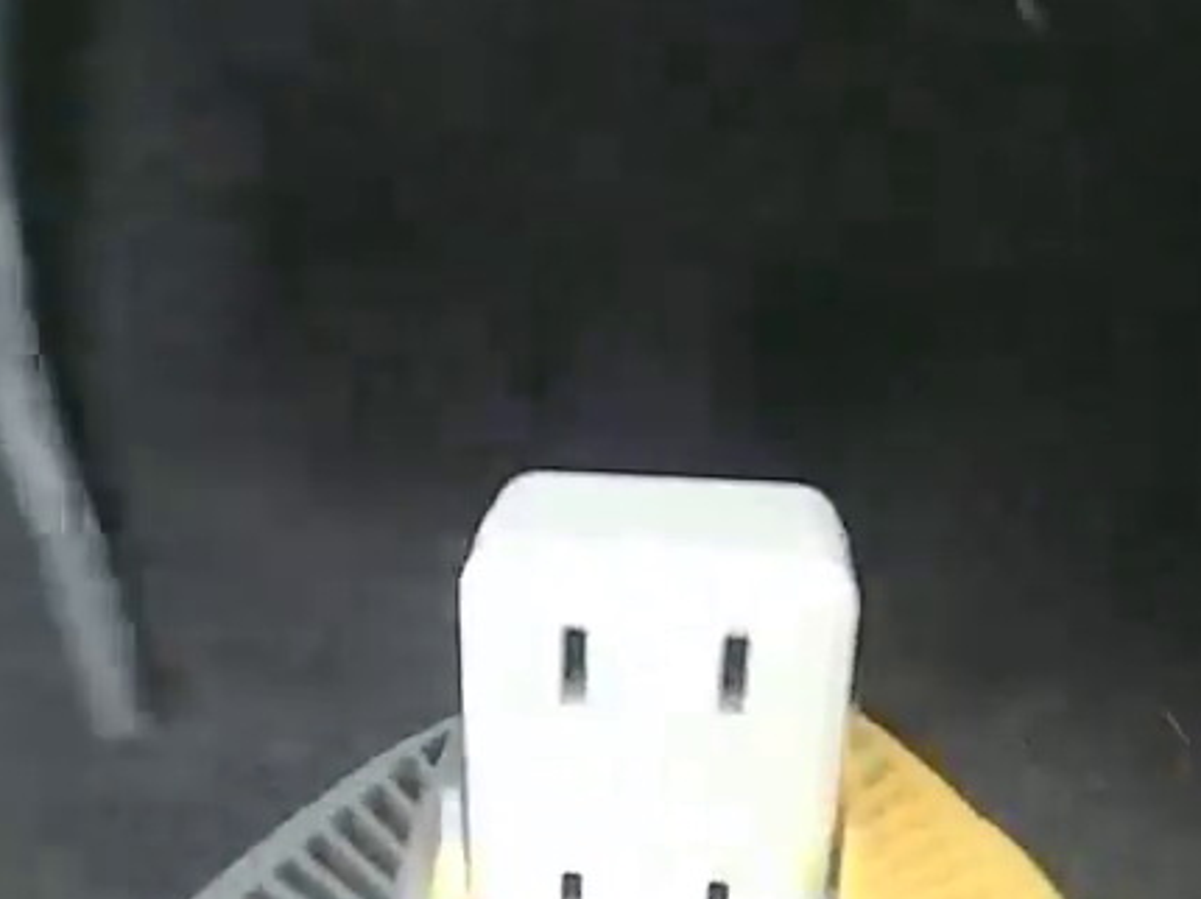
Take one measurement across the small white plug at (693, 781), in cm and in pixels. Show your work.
Physical span ~ 3.2 cm
Edges: (467, 772), (836, 787)
Span in the image = sqrt((836 - 467)**2 + (787 - 772)**2) = 369 px
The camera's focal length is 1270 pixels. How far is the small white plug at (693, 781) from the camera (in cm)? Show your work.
Distance from the camera = focal length * physical span / span in the image = 1270 * 3.2 / 369 = 11.0 cm
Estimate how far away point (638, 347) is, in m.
0.141
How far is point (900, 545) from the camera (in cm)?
14.5
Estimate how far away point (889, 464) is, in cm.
14.2
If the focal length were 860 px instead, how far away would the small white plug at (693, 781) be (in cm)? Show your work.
Distance from the camera = focal length * physical span / span in the image = 860 * 3.2 / 369 = 7.5 cm
